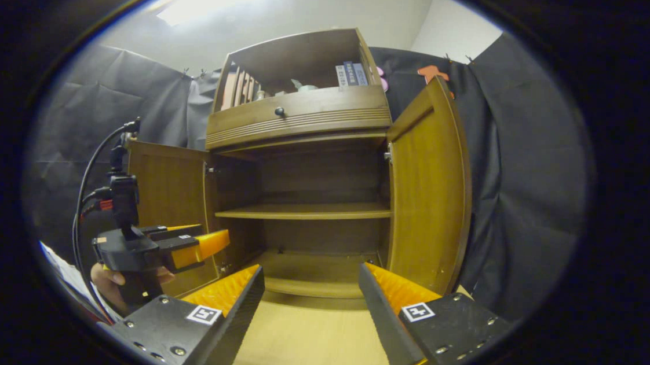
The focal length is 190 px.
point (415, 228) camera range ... 274 millimetres
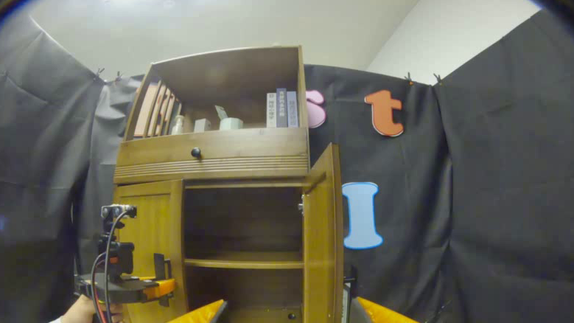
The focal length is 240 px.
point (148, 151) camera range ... 521 millimetres
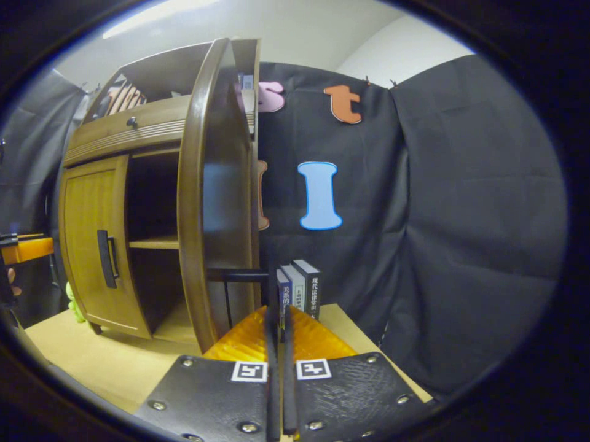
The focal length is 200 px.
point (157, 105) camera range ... 230 millimetres
